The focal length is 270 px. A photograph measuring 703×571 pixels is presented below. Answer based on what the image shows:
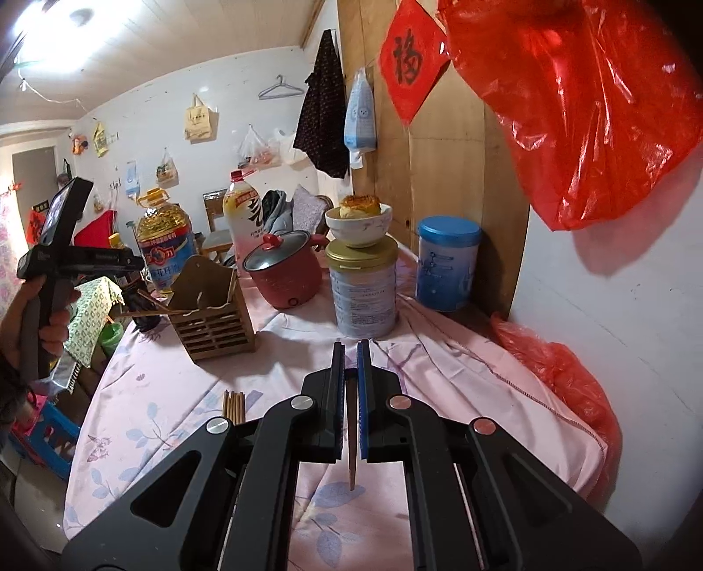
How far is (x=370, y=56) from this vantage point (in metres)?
0.75

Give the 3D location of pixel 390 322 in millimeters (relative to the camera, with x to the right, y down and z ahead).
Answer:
(75, 79, 519)

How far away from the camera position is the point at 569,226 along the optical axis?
241mm

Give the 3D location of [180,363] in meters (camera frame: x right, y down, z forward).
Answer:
(-0.362, 0.174, 0.468)

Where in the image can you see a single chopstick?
[353, 439]

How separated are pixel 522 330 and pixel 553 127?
1.110 ft

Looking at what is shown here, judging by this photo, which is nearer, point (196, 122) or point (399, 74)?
point (399, 74)

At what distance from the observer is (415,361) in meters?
0.44

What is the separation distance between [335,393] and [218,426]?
0.132ft

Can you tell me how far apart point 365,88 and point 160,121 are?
7.477 ft

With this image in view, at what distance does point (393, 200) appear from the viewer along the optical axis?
937 mm

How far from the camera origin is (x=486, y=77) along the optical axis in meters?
0.23

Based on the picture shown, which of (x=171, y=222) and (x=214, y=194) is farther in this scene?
(x=214, y=194)

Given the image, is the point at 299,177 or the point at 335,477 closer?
the point at 335,477

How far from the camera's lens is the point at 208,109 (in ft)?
5.98

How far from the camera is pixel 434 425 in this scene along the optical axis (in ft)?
0.21

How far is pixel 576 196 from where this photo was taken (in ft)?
0.71

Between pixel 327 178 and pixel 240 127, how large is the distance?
1.00m

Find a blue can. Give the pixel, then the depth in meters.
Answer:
[448, 263], 0.497 meters
